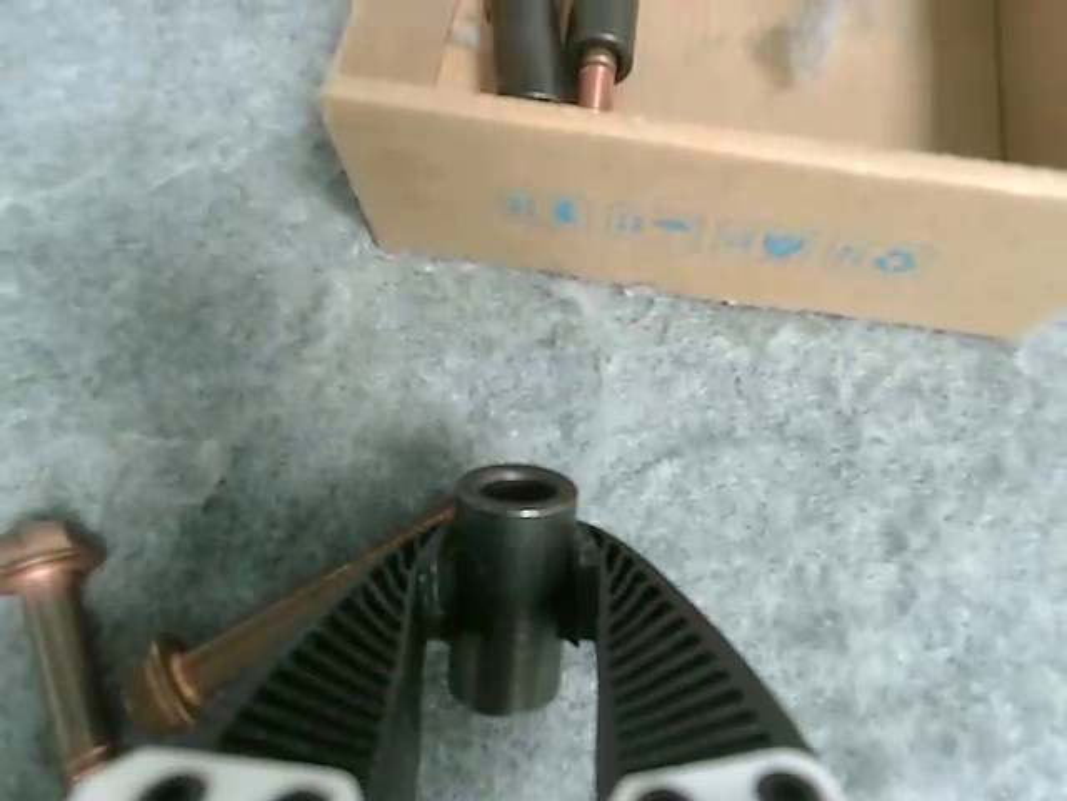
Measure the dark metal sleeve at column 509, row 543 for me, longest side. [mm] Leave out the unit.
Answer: 39
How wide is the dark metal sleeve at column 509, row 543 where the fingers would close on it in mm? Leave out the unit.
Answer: 18
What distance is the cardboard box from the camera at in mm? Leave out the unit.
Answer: 133
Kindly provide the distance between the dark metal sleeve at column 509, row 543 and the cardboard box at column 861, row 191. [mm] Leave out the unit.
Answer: 87
